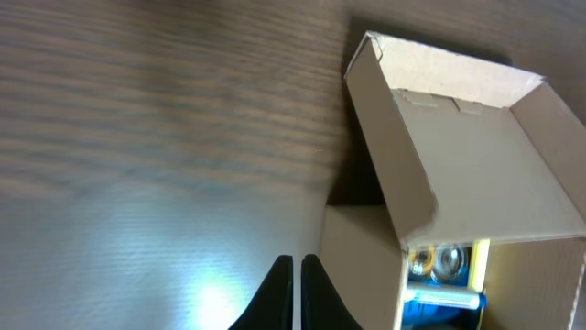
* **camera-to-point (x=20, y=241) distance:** 7 in
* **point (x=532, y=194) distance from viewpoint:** 9 in
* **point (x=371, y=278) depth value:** 8 in
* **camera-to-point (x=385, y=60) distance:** 9 in
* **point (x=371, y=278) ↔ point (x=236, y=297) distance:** 4 in
